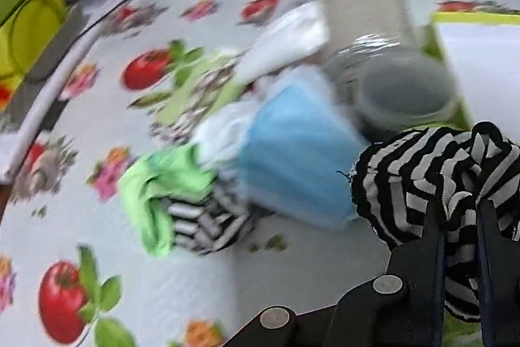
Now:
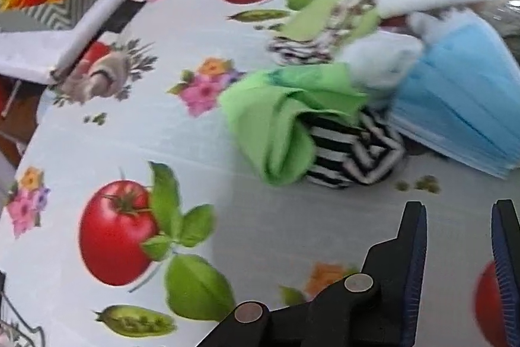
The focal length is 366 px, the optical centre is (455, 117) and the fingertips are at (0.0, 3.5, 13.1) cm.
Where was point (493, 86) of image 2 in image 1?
[309, 143]
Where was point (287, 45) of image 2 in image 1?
[159, 130]
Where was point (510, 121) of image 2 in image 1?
[328, 176]
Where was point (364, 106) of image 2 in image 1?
[216, 178]
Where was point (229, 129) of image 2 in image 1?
[126, 211]
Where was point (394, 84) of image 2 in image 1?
[233, 155]
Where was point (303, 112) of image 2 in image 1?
[156, 195]
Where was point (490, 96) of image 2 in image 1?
[306, 153]
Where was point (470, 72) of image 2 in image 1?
[287, 133]
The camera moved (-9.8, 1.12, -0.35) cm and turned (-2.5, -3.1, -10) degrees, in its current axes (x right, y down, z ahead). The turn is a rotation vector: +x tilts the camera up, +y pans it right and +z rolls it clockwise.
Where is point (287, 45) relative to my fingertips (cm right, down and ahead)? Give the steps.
In image 1: (159, 130)
Lens distortion: too large to triangulate
Depth by eye ~ 22.7 cm
Right of the camera ~ -11.5 cm
Down from the camera ~ -4.9 cm
From the fingertips = (right, down, depth) - fingertips = (-11.5, -4.9, 22.7) - (0.0, 3.5, 13.1) = (-11.5, -8.4, 9.6) cm
Between the fingers? no
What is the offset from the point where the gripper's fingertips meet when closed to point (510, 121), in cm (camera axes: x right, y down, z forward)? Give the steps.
In image 1: (328, 176)
Lens distortion: small
Without the rotation = (328, 176) rotated by (2.5, 3.1, 10) degrees = (344, 138)
Shift in x = 344 - 510 = -166 px
Pixels from centre = 344 - 455 = -111 px
Depth = (focal length * move right - pixels from centre * move ahead) / shift = (366 * (-9.8) - (-111) * (-0.35)) / (-166) = (-3586.8 - 38.85) / (-166) = -3625.65 / (-166) = 21.8 cm
Right of the camera = (x - centre x) * depth / focal length = (510 - 455) * 21.8 / 366 = 3.3 cm
Down from the camera = (y - centre y) * depth / focal length = (121 - 117) * 21.8 / 366 = 0.2 cm
From the fingertips = (right, down, depth) - fingertips = (3.3, 0.2, 21.8) - (0.0, 3.5, 13.1) = (3.3, -3.3, 8.7) cm
Between the fingers? no
